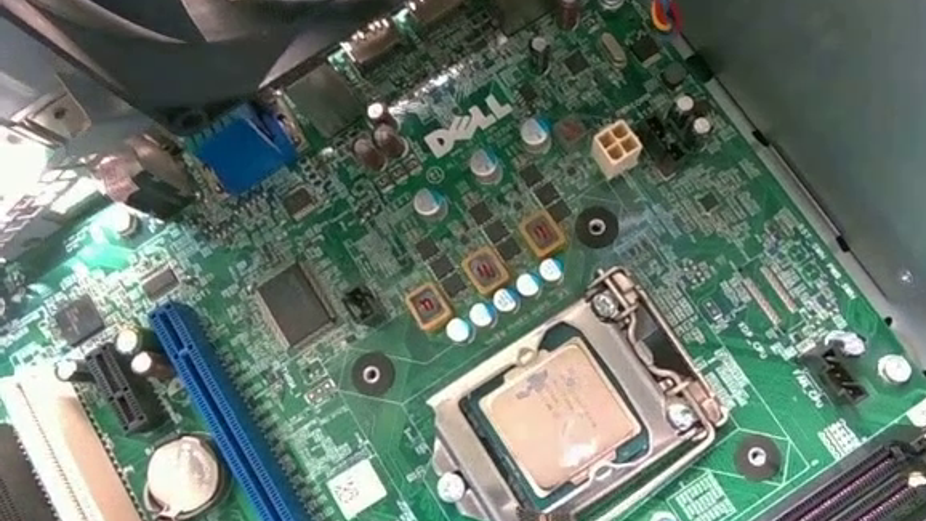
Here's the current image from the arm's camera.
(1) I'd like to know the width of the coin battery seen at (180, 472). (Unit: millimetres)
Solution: 23 millimetres.
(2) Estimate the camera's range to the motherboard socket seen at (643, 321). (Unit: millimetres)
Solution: 173 millimetres.
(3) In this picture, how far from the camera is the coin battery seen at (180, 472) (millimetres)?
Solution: 169 millimetres.
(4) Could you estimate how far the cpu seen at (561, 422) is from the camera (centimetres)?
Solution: 17 centimetres.
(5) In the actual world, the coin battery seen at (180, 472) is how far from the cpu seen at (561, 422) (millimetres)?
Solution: 103 millimetres.
